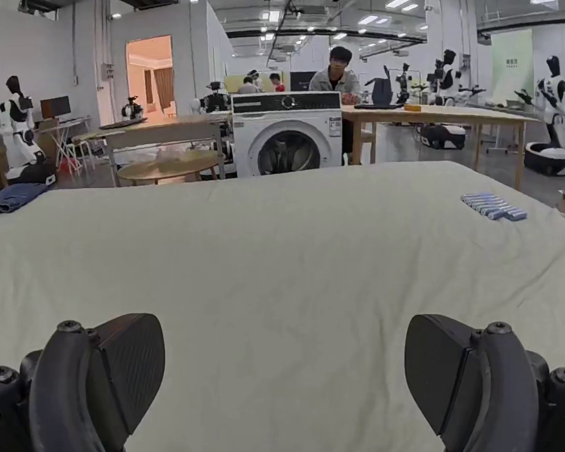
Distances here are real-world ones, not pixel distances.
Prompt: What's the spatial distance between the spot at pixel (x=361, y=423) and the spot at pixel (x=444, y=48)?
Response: 7.04m

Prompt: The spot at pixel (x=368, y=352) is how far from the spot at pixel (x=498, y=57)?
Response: 5.76m

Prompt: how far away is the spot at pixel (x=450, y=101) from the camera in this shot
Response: 3.45m

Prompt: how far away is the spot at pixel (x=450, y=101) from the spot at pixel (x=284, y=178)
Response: 3.94m

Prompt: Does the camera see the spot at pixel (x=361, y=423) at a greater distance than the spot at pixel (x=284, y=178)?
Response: no

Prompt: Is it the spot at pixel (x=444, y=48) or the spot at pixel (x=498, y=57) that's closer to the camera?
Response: the spot at pixel (x=498, y=57)

